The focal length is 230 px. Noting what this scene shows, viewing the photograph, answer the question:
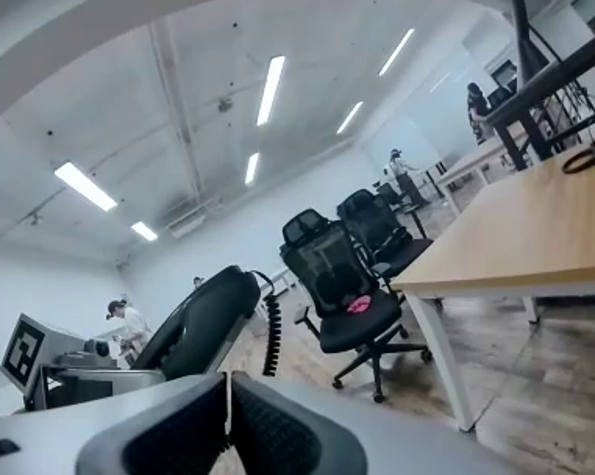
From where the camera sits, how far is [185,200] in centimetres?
483.2

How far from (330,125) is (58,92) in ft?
18.237

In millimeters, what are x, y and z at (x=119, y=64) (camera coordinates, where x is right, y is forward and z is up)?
(-1612, 1608, 1774)

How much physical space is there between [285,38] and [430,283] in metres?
3.809

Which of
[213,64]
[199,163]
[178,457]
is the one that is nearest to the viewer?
[178,457]

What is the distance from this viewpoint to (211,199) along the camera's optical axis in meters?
5.076

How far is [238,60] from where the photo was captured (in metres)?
2.799

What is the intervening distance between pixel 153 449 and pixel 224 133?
452.7 cm

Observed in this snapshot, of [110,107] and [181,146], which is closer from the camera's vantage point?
[110,107]

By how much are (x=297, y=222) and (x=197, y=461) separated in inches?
68.74

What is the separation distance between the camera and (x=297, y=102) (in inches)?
175.94

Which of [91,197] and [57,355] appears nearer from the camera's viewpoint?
[57,355]

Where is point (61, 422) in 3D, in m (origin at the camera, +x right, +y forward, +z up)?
(-0.065, 0.035, -0.056)

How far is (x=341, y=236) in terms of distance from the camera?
1.711m

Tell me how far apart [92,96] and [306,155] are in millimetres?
4626

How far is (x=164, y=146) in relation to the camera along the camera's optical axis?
308.3 cm

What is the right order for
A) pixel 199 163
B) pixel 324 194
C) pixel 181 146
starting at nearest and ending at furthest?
pixel 181 146
pixel 199 163
pixel 324 194

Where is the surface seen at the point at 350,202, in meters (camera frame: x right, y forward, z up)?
(0.521, 2.360, 0.341)

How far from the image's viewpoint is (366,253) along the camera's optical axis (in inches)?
89.89

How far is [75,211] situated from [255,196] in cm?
365.2

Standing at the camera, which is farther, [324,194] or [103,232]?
[324,194]

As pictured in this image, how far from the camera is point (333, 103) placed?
5196mm

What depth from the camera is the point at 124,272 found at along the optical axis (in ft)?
14.704
